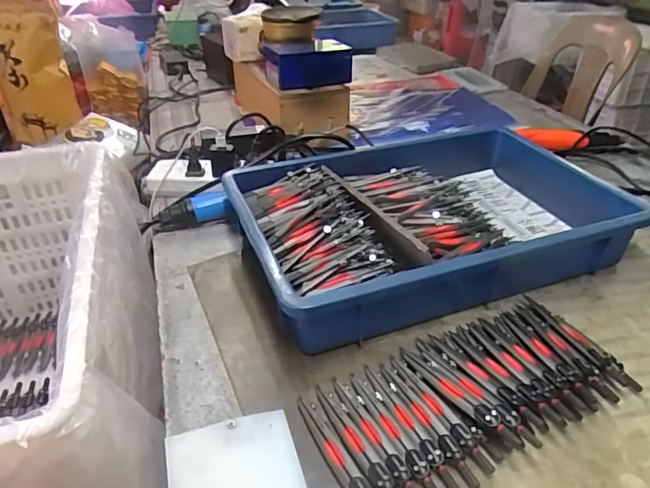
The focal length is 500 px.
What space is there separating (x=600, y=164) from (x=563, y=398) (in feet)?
1.838

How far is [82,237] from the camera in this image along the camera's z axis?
475 mm

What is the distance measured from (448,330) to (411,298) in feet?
0.208

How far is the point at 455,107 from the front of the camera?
104.9 cm

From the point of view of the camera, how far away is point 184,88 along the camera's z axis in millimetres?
1200

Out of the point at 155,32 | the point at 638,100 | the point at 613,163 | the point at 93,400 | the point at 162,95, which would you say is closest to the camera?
the point at 93,400

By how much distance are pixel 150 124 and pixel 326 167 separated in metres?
0.594

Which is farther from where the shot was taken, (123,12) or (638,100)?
(638,100)

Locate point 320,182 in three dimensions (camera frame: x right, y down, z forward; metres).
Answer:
(-0.005, -0.073, 0.596)

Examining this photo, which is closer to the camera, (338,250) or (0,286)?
(338,250)

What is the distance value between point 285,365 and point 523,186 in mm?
467

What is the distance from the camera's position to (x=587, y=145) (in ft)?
2.711

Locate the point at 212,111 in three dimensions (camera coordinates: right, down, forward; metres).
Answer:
(-0.247, -0.293, 1.119)

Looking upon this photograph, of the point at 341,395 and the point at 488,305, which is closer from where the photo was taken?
the point at 341,395

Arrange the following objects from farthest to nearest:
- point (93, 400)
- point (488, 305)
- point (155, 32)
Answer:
point (155, 32), point (488, 305), point (93, 400)

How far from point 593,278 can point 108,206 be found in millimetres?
550

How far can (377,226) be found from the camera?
0.543 meters

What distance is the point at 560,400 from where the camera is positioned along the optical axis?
1.296 feet

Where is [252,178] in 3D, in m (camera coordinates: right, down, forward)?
(-0.092, -0.083, 0.643)

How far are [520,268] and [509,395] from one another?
0.491 feet

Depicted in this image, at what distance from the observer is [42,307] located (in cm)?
77.3

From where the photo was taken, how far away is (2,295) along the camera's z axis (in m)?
0.744

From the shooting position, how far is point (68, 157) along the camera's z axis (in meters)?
0.667
